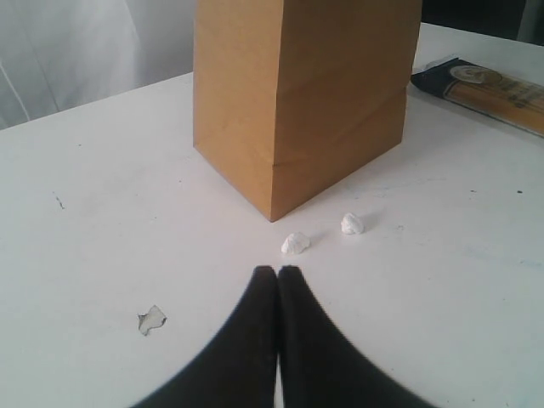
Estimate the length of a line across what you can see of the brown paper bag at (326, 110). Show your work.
Actual span ≈ 23.2 cm
Edges: (195, 110), (404, 110)
Apparent span = 404 − 195 = 209 px
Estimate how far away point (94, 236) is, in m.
0.417
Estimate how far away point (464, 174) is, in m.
0.447
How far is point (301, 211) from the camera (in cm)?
42.0
